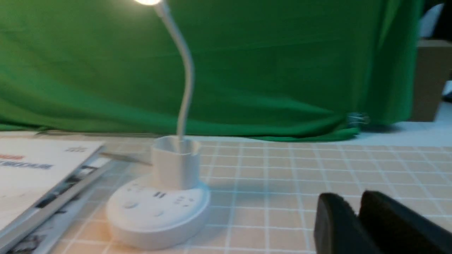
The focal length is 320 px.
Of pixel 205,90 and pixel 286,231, pixel 286,231 is lower.
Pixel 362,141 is 0.0cm above the table.
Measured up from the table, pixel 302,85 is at 10.3cm.
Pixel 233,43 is 18.4cm above the table.
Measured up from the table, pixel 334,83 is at 10.7cm.
